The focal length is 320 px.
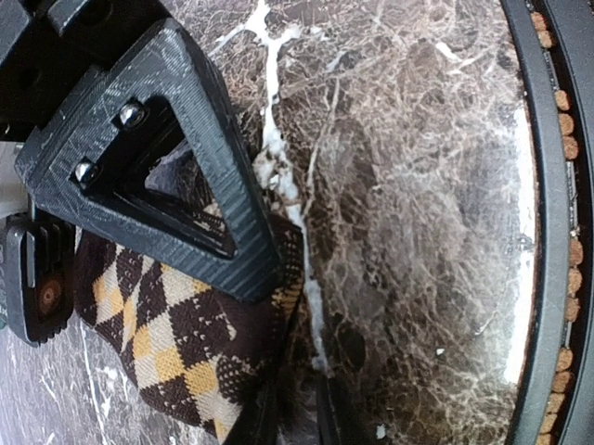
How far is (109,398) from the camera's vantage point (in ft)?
0.506

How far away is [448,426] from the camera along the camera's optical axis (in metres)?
0.076

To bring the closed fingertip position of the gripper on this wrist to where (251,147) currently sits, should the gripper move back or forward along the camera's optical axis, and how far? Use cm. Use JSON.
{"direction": "forward", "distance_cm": 3.3}

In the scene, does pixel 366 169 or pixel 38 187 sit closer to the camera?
pixel 38 187

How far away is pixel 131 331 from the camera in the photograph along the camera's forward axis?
0.122 meters

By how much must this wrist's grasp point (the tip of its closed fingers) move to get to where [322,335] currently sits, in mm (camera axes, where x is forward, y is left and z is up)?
(9, -9, 17)

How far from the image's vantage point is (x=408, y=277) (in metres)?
0.091

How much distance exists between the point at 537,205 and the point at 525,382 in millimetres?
53

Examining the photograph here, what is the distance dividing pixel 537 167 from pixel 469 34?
0.178ft

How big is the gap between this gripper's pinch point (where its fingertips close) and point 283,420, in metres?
0.022

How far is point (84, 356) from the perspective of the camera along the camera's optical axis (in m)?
0.172

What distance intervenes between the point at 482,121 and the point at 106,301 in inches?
7.12

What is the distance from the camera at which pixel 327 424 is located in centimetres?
6.5

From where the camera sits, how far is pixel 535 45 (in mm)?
76

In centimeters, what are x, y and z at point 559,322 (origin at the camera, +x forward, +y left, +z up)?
(6.6, -7.9, -2.9)

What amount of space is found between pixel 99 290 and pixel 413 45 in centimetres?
18.3

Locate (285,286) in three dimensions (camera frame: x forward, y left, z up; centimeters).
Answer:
(9.8, 0.1, -2.0)

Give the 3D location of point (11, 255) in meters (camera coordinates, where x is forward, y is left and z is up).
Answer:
(0.082, 0.097, -0.011)

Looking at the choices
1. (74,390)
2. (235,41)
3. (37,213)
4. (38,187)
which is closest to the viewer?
(38,187)

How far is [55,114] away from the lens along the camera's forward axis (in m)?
0.067

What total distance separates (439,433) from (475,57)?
0.412 feet

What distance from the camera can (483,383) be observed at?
74mm

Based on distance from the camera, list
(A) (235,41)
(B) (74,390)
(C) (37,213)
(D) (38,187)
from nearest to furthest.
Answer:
(D) (38,187) < (C) (37,213) < (A) (235,41) < (B) (74,390)

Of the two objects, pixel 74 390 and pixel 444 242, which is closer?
pixel 444 242

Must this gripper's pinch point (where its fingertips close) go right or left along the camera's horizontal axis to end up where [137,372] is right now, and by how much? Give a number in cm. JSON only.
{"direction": "left", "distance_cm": 6.4}

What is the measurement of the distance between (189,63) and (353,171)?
62 mm

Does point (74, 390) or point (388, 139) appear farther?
point (74, 390)
